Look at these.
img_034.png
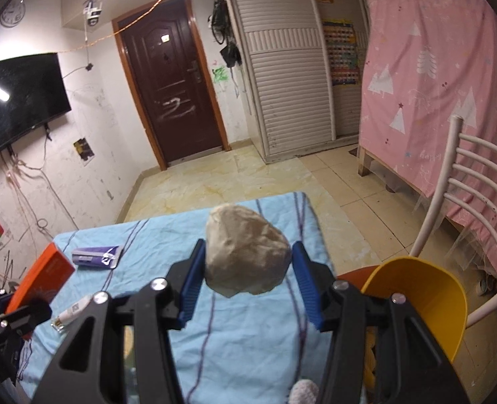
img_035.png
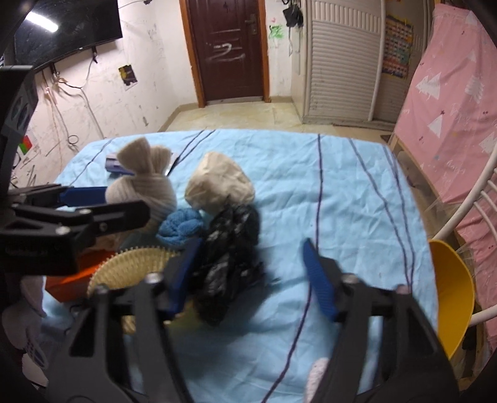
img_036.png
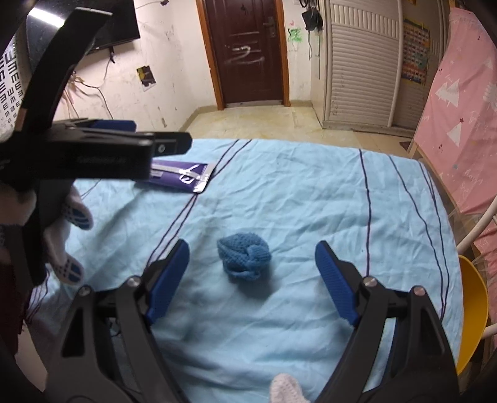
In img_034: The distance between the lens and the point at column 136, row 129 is 203.8 cm.
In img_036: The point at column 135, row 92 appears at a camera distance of 111.8 cm.
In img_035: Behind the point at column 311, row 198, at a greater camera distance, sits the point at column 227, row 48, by 153.3 cm.
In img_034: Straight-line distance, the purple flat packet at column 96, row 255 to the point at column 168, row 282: 26.9 cm.
